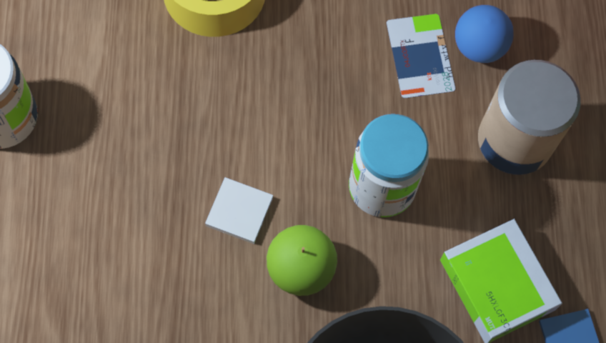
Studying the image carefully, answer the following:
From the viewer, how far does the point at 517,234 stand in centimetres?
106.4

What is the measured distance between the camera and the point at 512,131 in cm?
102.6

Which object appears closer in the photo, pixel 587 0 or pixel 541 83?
pixel 541 83

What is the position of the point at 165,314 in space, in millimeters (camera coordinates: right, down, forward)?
(-126, 131, 1058)

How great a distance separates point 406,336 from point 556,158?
0.237 meters

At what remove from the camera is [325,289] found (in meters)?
1.071

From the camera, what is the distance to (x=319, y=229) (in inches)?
42.93

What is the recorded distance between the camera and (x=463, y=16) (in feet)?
3.693

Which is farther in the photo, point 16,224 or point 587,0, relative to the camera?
point 587,0

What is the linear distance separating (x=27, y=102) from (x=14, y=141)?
4.8 cm

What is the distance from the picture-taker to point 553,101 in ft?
3.354

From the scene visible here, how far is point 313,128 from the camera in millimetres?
1125

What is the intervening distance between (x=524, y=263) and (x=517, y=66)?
17.9 cm

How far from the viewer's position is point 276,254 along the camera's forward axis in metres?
1.028

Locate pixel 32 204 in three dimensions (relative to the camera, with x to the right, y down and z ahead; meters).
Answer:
(-0.255, 0.031, 1.090)

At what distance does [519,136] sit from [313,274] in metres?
0.220
